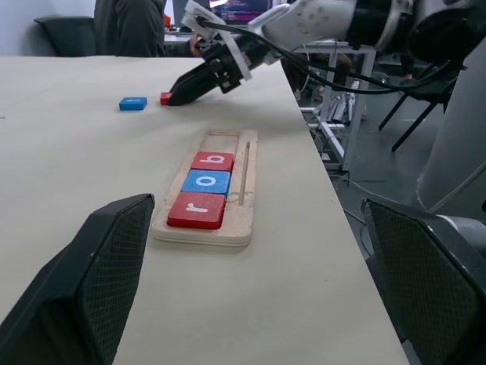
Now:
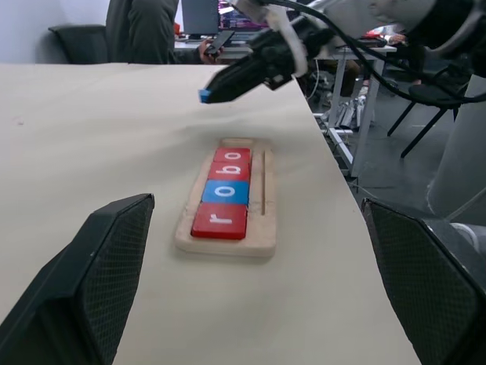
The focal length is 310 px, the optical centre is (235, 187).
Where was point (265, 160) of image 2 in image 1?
[249, 152]
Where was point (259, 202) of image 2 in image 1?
[239, 193]
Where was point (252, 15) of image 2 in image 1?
moved
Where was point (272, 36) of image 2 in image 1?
moved
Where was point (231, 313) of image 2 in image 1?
[204, 301]
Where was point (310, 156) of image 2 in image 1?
[293, 148]
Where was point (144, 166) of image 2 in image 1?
[126, 158]
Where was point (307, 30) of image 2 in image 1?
moved
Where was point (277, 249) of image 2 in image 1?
[253, 238]
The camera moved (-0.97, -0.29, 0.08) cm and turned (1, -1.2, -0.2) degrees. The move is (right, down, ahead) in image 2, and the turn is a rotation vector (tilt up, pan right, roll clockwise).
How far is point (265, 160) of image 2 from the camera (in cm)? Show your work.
Match in image 1: (249, 152)
Lens distortion: small
Corrected for the turn = (249, 152) rotated by (-1, 1.2, 0.2) degrees = (256, 157)
Parallax in x = 256 - 265 = -9 px, too small to triangulate
Depth ≈ 26.3 cm
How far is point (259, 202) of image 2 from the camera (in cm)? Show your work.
Match in image 1: (239, 193)
Lens distortion: small
Corrected for the turn = (239, 193) rotated by (-1, 1.2, 0.2) degrees = (245, 198)
Parallax in x = 245 - 259 = -14 px
Pixels from centre = 245 - 235 = 10 px
Depth = (focal length × move right - pixels from centre × move ahead) / parallax = (310 × (-0.97) - 10 × 0.08) / (-14) = (-300.7 - 0.8) / (-14) = -301.5 / (-14) = 21.5 cm
